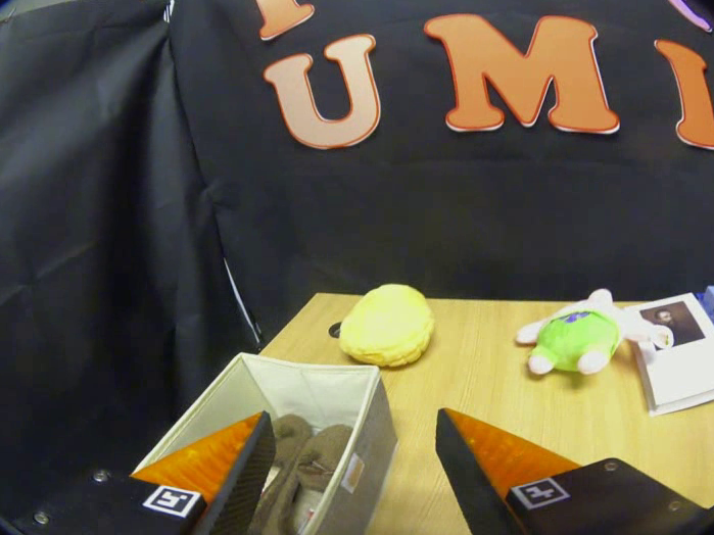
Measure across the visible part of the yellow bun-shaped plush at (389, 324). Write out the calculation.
True span ≈ 14.2 cm
Opposite edges: (347, 314), (431, 335)
Span in pixels = √((431 - 347)² + (335 - 314)²) = 87 px
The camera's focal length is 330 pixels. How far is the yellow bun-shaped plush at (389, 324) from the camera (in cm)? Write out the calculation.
Distance = focal length · true span / span in pixels = 330 · 14.2 / 87 = 53.9 cm
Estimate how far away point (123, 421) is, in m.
0.662
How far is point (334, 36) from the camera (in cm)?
58.2
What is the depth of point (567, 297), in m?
0.655
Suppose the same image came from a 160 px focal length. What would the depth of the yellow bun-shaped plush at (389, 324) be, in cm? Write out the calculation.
Distance = focal length · true span / span in pixels = 160 · 14.2 / 87 = 26.1 cm
